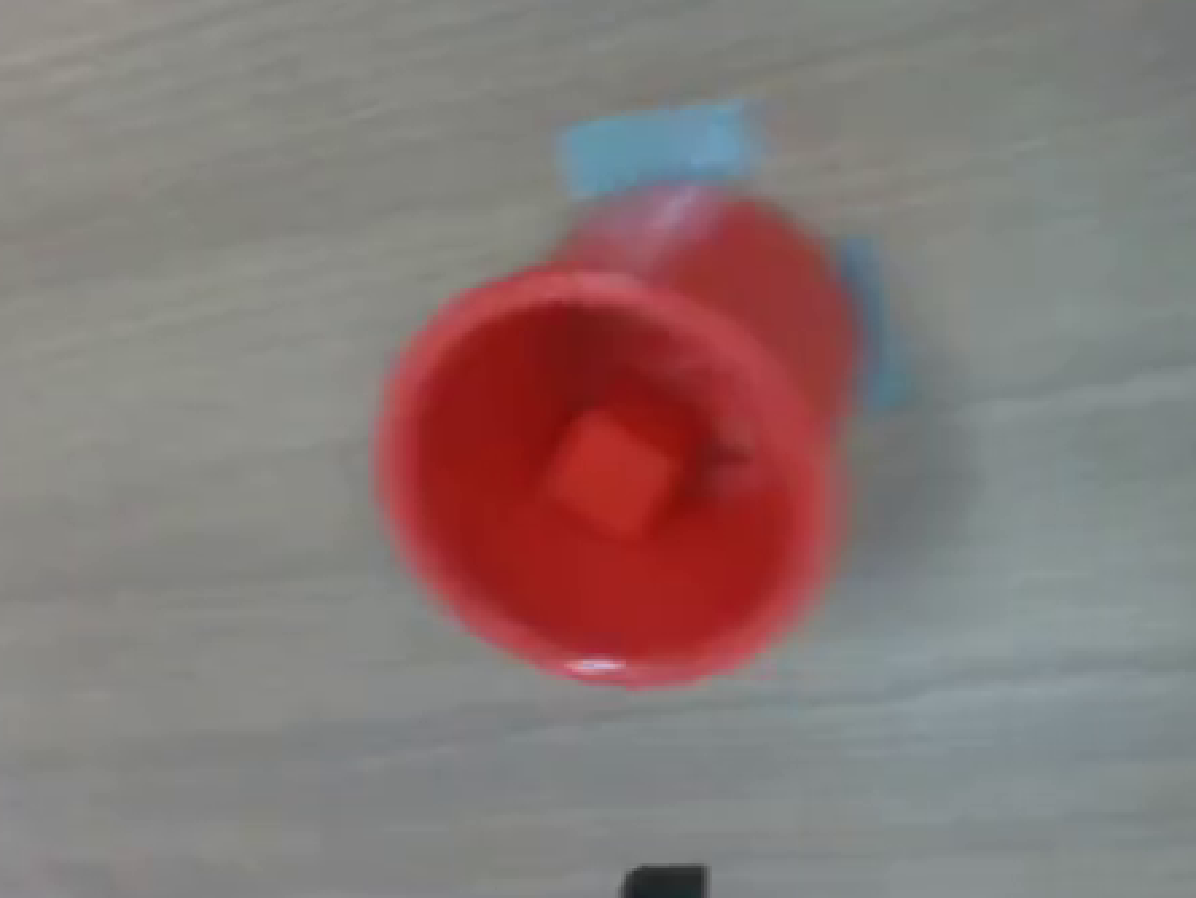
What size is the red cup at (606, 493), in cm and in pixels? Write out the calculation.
Actual size ≈ 10.8 cm
Edges: (582, 679), (646, 189)
Size in pixels = sqrt((646 - 582)^2 + (679 - 189)^2) = 494 px
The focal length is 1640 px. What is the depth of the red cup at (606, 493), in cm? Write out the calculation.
Depth = focal length * actual size / size in pixels = 1640 * 10.8 / 494 = 35.9 cm
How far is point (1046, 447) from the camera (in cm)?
38.8
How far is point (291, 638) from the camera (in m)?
0.46
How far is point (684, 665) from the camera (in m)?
0.34
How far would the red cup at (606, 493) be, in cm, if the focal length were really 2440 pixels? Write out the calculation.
Depth = focal length * actual size / size in pixels = 2440 * 10.8 / 494 = 53.3 cm
